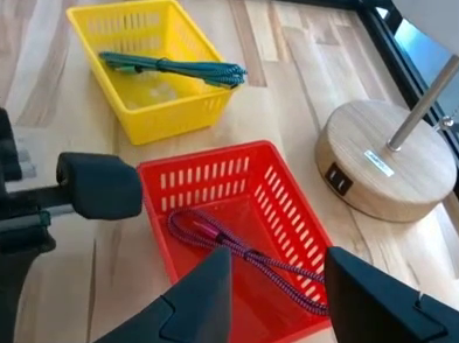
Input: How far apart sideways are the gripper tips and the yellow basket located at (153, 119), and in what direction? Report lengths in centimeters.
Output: 9.5 cm to the left
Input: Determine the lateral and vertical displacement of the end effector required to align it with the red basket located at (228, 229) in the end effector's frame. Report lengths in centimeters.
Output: 2.8 cm to the left, 6.5 cm down
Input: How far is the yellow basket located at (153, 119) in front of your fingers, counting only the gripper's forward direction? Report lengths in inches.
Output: approximately 9.3 in
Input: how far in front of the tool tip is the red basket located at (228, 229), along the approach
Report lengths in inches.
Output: approximately 6.6 in
